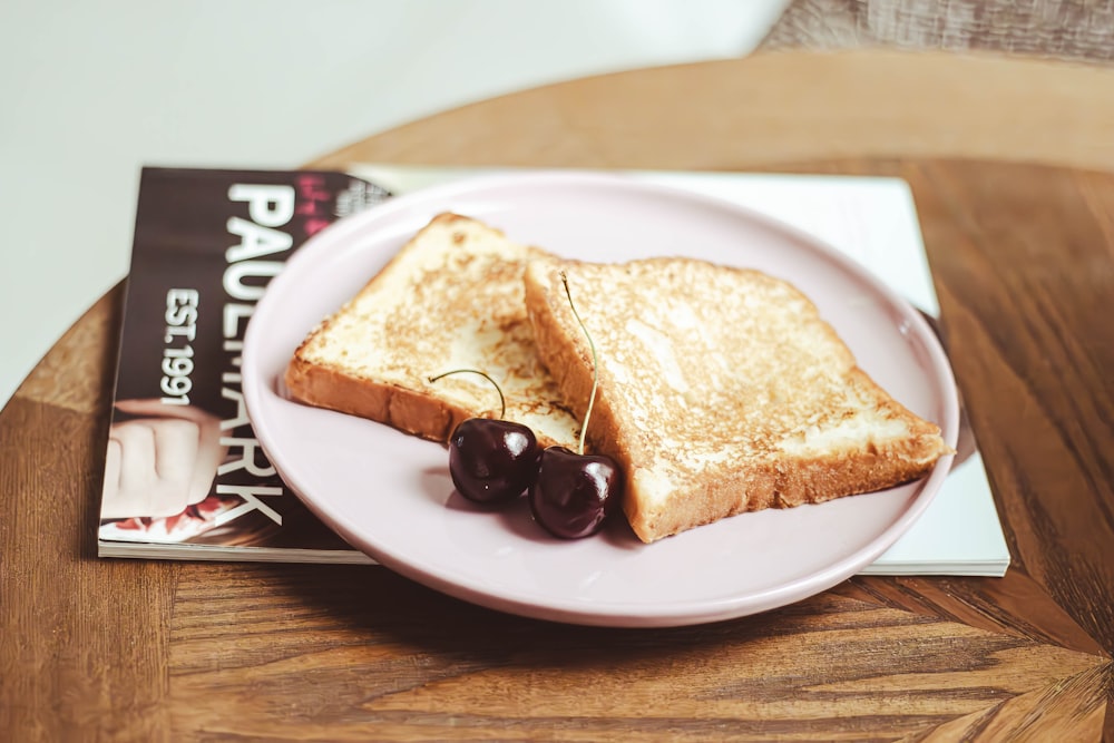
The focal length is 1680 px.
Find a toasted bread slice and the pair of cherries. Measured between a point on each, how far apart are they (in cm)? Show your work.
Toasted bread slice: at (720, 392), depth ≈ 53.0 cm
Pair of cherries: at (535, 469), depth ≈ 48.8 cm
Gap in the image plane ≈ 6.2 cm
Depth gap = 53.0 − 48.8 = 4.2 cm
Distance = √(gap in the image plane² + depth gap²) = √(6.2² + 4.2²) = 7.5 cm
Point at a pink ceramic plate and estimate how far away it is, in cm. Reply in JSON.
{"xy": [611, 563], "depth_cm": 47.6}
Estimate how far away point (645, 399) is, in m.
0.517
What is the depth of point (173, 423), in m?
0.521
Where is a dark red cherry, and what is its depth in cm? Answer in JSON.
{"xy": [574, 492], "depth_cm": 47.1}
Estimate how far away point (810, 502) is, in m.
0.506
